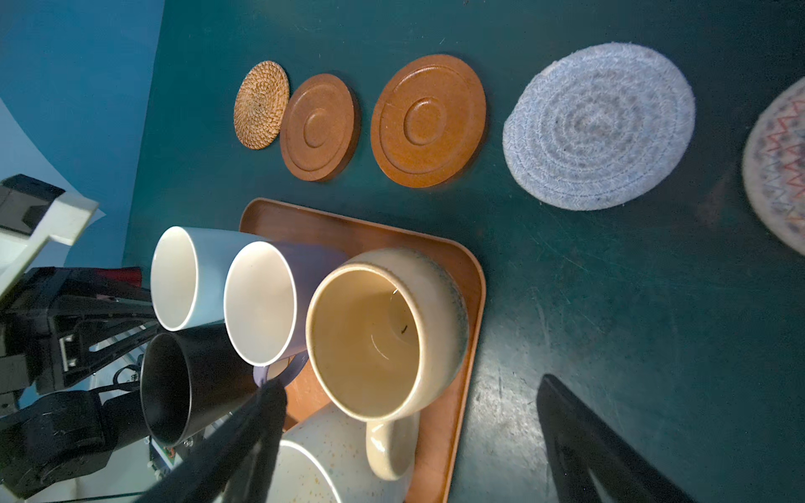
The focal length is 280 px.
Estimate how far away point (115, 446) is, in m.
0.364
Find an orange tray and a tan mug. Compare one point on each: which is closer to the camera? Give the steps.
Orange tray: at (278, 221), depth ≈ 33.6 cm
Tan mug: at (370, 339), depth ≈ 22.1 cm
Comparison: 22.1 < 33.6
Closer: tan mug
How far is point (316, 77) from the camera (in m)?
0.310
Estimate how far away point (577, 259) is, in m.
0.197
